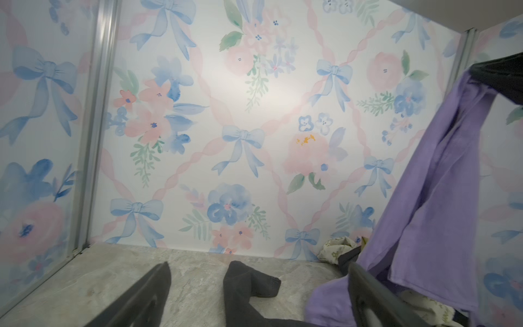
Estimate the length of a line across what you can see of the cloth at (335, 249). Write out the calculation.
Real size ≈ 14.0 cm
Edge pixels: (322, 261), (349, 238)
Apparent size = √((349 − 322)² + (261 − 238)²) = 35 px
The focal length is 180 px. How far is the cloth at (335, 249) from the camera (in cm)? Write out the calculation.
Distance from the camera = focal length × real size ÷ apparent size = 180 × 14.0 ÷ 35 = 72.0 cm
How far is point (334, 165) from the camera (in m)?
0.694
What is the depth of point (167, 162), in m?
0.558
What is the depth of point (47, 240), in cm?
42.3
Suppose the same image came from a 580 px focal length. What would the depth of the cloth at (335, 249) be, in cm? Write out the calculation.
Distance from the camera = focal length × real size ÷ apparent size = 580 × 14.0 ÷ 35 = 232.0 cm
